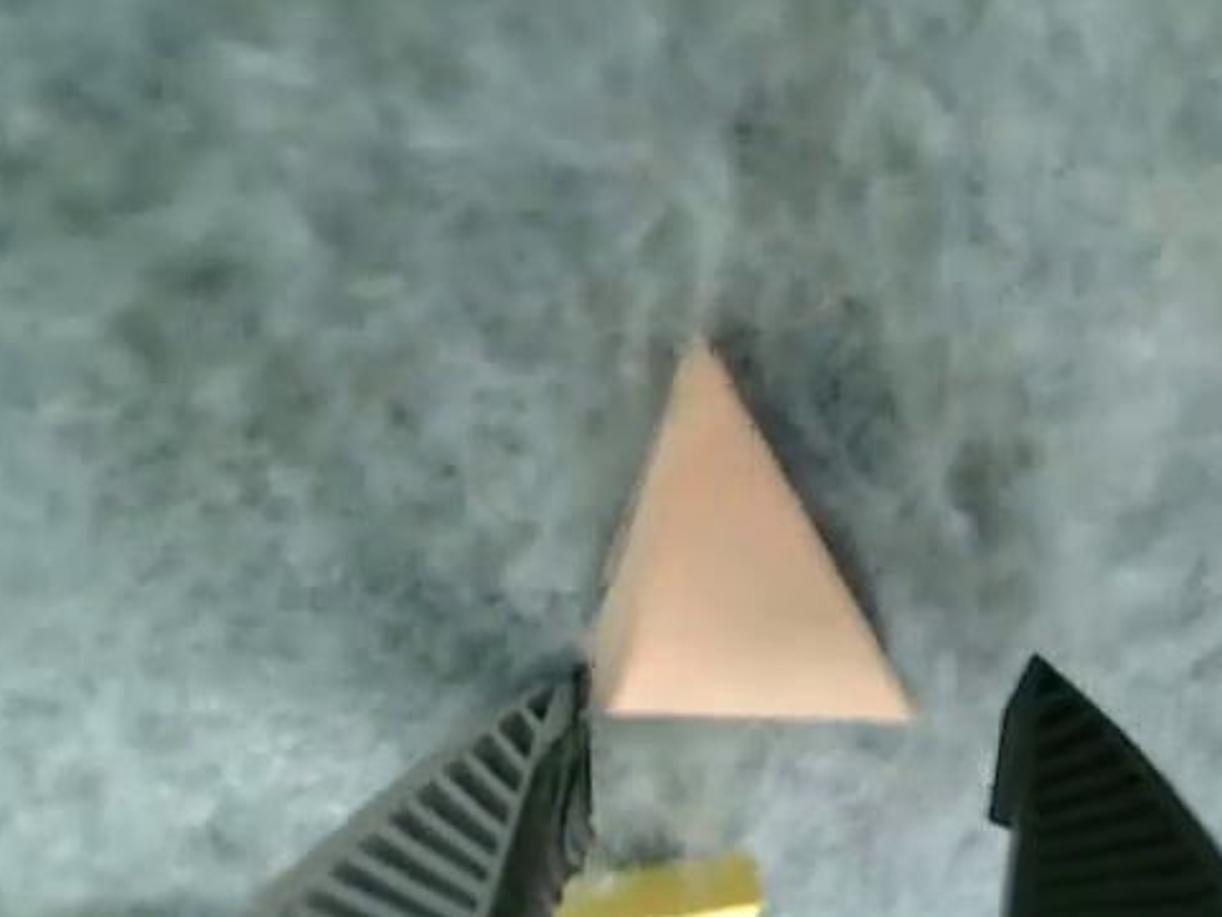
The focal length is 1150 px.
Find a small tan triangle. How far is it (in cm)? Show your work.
Location: (727, 610)
Edge pixels: (594, 645), (810, 527)
Size in pixels = sqrt((810 - 594)^2 + (645 - 527)^2) = 246 px
Actual size: about 2.9 cm
Distance from the camera = focal length * actual size / size in pixels = 1150 * 2.9 / 246 = 13.6 cm
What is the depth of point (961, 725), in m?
0.160
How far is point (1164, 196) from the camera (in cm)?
12.2
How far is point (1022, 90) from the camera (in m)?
0.110
